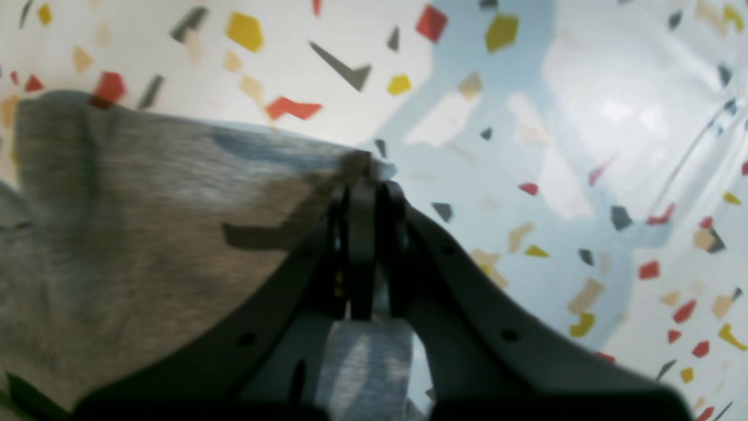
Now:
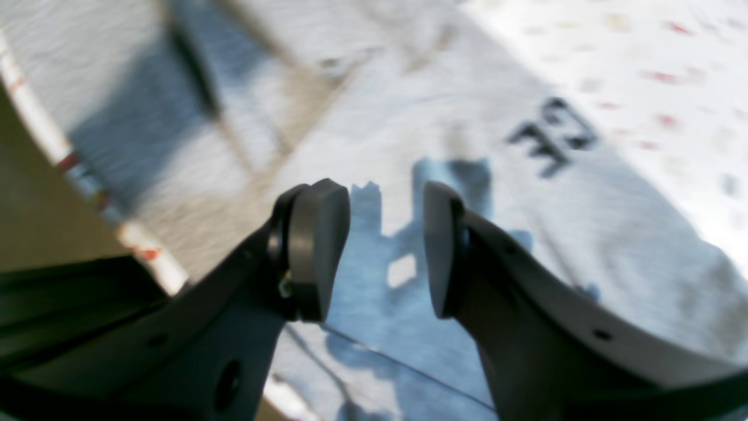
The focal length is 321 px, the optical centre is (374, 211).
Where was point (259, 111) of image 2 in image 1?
out of view
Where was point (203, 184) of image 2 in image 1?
out of view
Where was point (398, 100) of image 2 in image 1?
out of view
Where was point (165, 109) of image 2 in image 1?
out of view
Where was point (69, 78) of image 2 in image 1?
out of view
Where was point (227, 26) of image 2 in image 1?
out of view
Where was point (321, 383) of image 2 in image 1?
out of view
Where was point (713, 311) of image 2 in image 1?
out of view
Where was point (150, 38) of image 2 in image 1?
out of view
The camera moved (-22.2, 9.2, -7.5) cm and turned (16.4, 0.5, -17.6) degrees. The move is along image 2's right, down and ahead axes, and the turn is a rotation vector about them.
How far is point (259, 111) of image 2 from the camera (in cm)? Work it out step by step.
In image 1: out of view, so can't triangulate
Depth: about 19.7 cm
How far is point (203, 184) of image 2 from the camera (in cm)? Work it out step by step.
In image 1: out of view, so can't triangulate
Depth: about 19.7 cm
